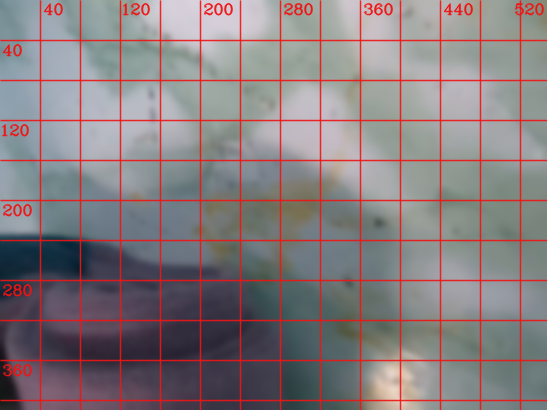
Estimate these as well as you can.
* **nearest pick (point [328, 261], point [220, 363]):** point [220, 363]
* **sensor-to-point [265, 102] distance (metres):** 0.105
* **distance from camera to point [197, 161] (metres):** 0.114
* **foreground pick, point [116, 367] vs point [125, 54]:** point [116, 367]
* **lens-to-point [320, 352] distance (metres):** 0.104
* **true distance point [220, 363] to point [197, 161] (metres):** 0.048
